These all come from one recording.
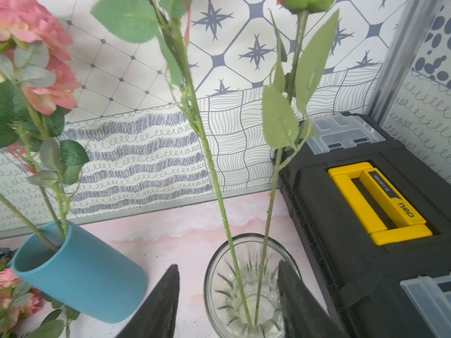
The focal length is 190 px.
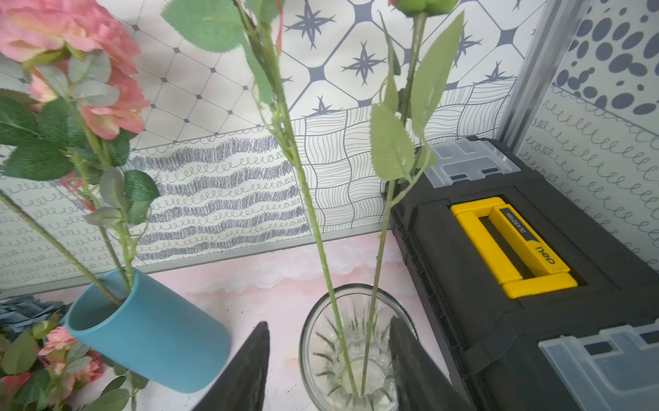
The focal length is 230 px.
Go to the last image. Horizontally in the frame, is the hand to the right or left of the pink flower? Right.
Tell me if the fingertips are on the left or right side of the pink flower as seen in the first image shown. Right.
